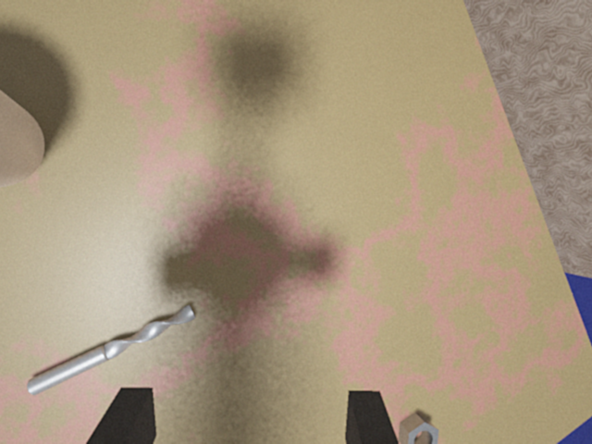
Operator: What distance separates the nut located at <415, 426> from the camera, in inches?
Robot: 11.1
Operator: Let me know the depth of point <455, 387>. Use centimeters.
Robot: 30.2
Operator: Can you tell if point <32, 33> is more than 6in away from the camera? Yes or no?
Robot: Yes.
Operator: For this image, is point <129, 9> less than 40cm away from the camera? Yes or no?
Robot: Yes.
